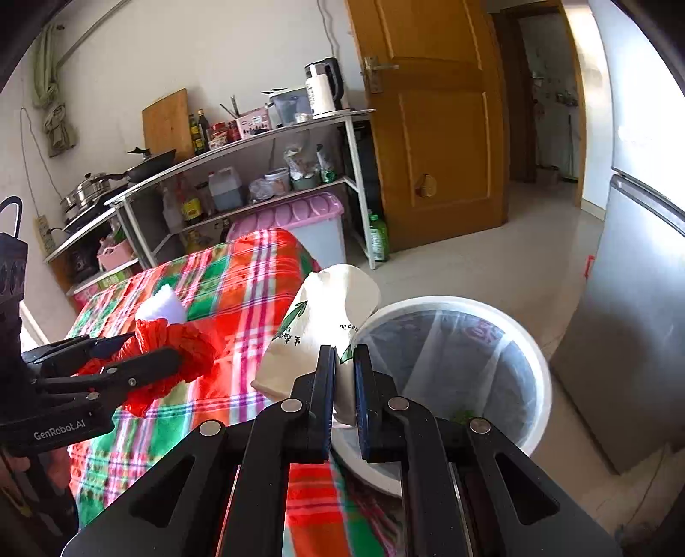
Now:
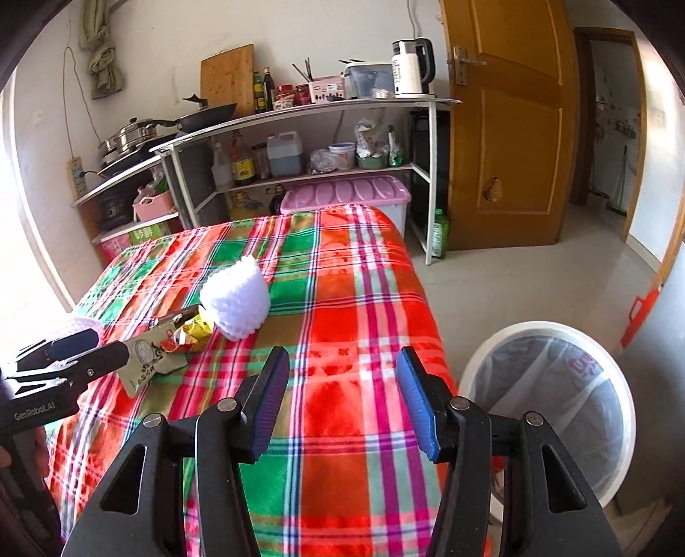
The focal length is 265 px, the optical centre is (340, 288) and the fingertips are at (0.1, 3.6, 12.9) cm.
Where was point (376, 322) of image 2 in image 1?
[252, 319]
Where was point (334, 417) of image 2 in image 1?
[214, 386]
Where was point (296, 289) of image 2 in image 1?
[205, 306]
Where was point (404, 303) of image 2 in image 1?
[276, 302]
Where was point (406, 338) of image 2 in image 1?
[270, 327]
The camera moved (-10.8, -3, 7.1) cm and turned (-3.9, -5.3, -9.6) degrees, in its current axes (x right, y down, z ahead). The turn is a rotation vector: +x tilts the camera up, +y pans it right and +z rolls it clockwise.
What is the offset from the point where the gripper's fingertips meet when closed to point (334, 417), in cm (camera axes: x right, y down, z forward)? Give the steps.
In image 1: (214, 386)
Lens distortion: too large to triangulate
Depth ~ 16.6 cm
Right of the camera ~ -0.4 cm
Down from the camera ~ 8.8 cm
From the fingertips = (right, down, depth) - fingertips = (-0.4, 8.8, 16.6) - (0.1, 3.6, 12.9) = (-0.5, 5.2, 3.7) cm
Would closing now pinch that exact spot? no
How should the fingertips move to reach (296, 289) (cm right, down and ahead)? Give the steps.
In image 1: (205, 306)
Lens distortion: too large to triangulate
Depth ~ 28.0 cm
Right of the camera = (x - centre x) * depth / focal length = (296 - 340) * 28.0 / 265 = -4.6 cm
Down from the camera = (y - centre y) * depth / focal length = (289 - 288) * 28.0 / 265 = 0.1 cm
From the fingertips = (right, down, depth) - fingertips = (-4.6, 0.1, 28.0) - (0.1, 3.6, 12.9) = (-4.7, -3.5, 15.1) cm
Would closing now pinch that exact spot? no
